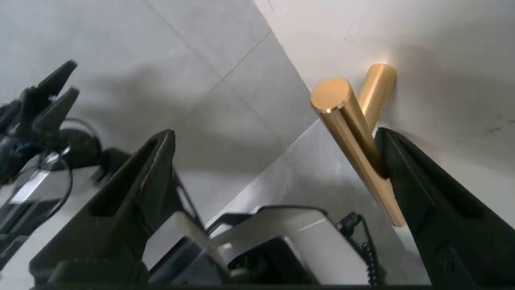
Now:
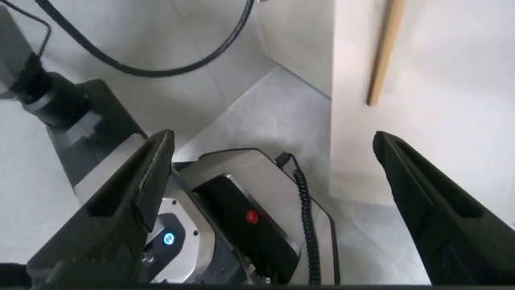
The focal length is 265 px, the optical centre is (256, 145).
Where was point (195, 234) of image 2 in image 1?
out of view
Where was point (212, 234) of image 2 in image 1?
out of view
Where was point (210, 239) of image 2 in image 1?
out of view
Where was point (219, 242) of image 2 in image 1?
out of view
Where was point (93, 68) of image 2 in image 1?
[146, 134]
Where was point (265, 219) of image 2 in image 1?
out of view
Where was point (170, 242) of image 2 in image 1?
out of view
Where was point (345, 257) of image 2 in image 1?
out of view
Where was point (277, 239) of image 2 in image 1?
out of view
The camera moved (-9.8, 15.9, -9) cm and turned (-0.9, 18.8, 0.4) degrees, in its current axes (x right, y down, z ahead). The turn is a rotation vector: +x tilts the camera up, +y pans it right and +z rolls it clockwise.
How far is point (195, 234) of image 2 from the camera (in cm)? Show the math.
Same point in image 1: out of view, so can't triangulate
Estimated depth ≈ 57.2 cm
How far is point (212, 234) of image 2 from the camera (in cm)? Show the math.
Same point in image 1: out of view, so can't triangulate
Estimated depth ≈ 58.0 cm
